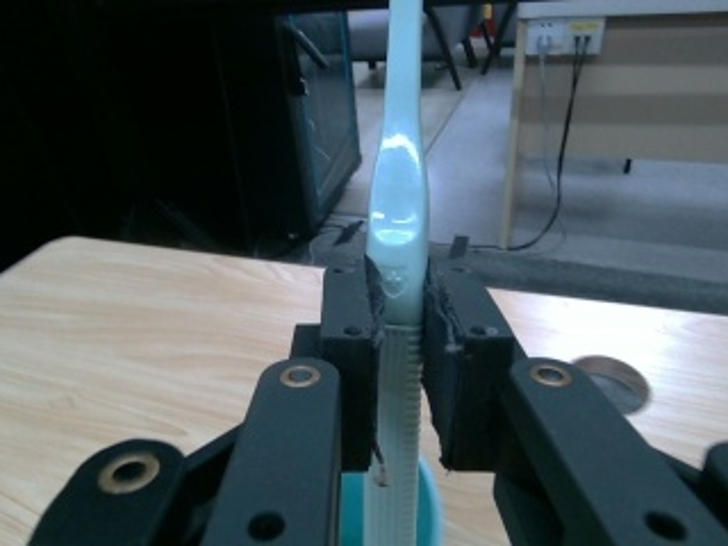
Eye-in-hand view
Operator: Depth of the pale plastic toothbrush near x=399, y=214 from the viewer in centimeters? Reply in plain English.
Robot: The depth is 9.8 centimetres.
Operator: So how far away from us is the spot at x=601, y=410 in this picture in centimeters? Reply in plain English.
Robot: The depth is 6.4 centimetres.
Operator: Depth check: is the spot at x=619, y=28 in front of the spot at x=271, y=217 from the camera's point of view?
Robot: yep
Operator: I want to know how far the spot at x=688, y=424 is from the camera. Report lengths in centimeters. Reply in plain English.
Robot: It's roughly 28.2 centimetres from the lens.
